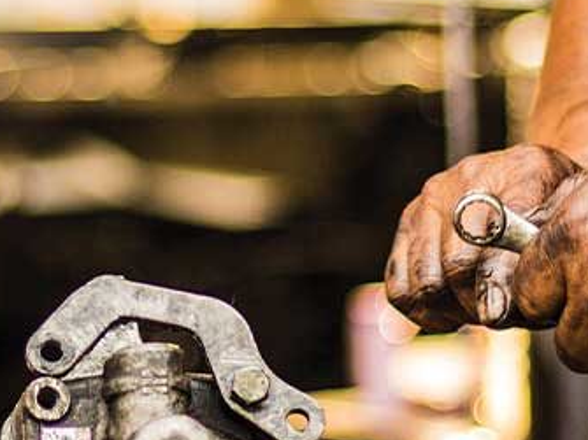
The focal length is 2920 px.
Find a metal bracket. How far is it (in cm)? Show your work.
Location: (202, 325)
Endpoints: (62, 304), (322, 409)
Apparent span = sqrt((322 - 62)^2 + (409 - 304)^2) = 280 px
True span ≈ 9.8 cm
Depth = focal length * true span / apparent span = 2920 * 9.8 / 280 = 102.2 cm
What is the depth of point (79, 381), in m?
1.012
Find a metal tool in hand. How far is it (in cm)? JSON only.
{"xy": [523, 234], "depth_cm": 106.7}
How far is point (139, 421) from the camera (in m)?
0.986
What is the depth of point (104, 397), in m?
1.002
